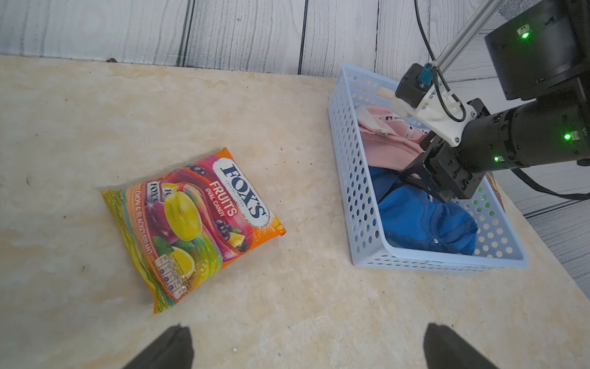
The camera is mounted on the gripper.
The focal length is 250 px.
Prompt: Is the spot at pixel column 232, row 107 less than 0.7 m out from the lens?
Response: Yep

Prompt: What depth does the camera see the basket at column 353, row 184 at? (Unit: m)
Response: 0.353

Prompt: please estimate depth for the spot at pixel column 454, row 32
(Unit: m)
Response: 0.623

Prompt: What distance is the spot at pixel column 508, row 36 from the camera at? (Unit: m)
Response: 0.192

Prompt: Which has the lower depth value, the spot at pixel column 65, row 271 or the spot at pixel column 260, row 127?
Response: spot at pixel column 65, row 271

Prompt: Roughly how far is the spot at pixel column 508, row 36 from the basket at column 353, row 184 in the actual scene? (Unit: m)
Response: 0.210

